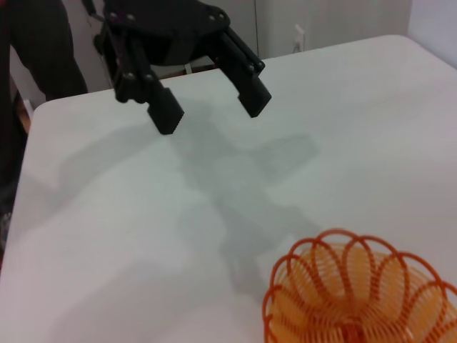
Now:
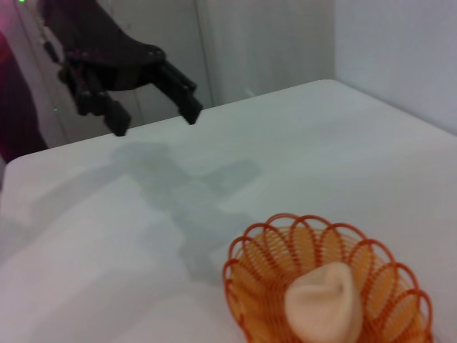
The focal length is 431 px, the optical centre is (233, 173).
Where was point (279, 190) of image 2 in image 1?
[331, 179]
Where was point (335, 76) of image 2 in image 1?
[408, 31]
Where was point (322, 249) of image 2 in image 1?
[381, 277]
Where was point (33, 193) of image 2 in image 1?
[62, 149]
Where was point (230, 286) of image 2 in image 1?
[270, 323]
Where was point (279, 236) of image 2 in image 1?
[331, 254]
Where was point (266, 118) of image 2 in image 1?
[323, 82]
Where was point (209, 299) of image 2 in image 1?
[242, 312]
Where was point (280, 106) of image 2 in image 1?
[340, 67]
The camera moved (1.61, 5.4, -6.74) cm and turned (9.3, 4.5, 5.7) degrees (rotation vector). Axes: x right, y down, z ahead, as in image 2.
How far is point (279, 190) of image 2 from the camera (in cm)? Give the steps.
Match in image 1: (331, 179)
Lens distortion: small
Without the rotation = (331, 179) rotated by (-9.3, -4.5, -5.7) degrees = (301, 241)
Parallax in y = 241 - 190 = 51 px
Pixels from centre = 241 - 173 = 68 px
Depth = (focal length * move down - pixels from centre * move ahead) / parallax = (431 * 5.4 - 68 * (-6.74)) / 51 = (2327.4 - (-458.32)) / 51 = 2785.72 / 51 = 54.6 cm
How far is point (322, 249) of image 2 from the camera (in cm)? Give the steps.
Match in image 1: (381, 277)
Lens distortion: small
Without the rotation = (381, 277) rotated by (-9.3, -4.5, -5.7) degrees = (364, 337)
Parallax in y = 337 - 249 = 88 px
Pixels from centre = 337 - 173 = 164 px
Depth = (focal length * move down - pixels from centre * move ahead) / parallax = (431 * 5.4 - 164 * (-6.74)) / 88 = (2327.4 - (-1105.36)) / 88 = 3432.76 / 88 = 39.0 cm
